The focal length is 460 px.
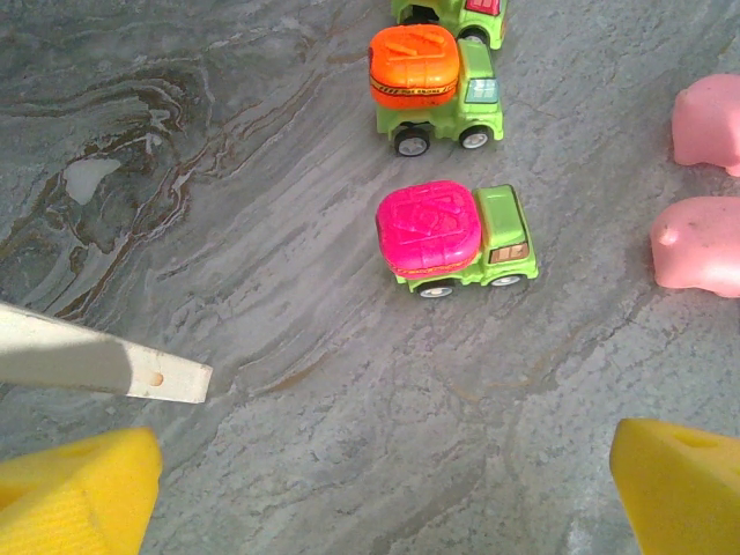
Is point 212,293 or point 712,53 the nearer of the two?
point 212,293

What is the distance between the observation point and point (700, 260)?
0.13m

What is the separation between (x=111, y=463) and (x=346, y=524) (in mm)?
78

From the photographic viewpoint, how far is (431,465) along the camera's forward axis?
0.452 ft

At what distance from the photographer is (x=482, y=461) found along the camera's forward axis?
0.452ft

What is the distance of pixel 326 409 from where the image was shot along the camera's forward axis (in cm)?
14.4

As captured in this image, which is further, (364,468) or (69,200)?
(69,200)

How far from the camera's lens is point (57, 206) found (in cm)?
16.9

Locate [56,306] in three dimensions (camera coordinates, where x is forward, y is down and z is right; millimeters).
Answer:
(157, 10, -112)

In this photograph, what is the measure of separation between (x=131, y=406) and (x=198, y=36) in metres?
0.15

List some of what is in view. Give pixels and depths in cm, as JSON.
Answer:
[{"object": "magenta truck", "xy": [457, 236], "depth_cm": 12.5}, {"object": "white shelf leg", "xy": [104, 364], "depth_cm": 9.2}]

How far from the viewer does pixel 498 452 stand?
0.454 ft

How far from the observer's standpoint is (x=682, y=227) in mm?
134

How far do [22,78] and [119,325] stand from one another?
12.3cm

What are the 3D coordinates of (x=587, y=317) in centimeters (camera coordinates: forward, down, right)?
(15.1, 1.3, 7.1)

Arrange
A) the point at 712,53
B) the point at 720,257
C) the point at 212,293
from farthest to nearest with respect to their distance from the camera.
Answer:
the point at 712,53, the point at 212,293, the point at 720,257

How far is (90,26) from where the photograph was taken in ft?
0.65

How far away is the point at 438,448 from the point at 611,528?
0.178ft
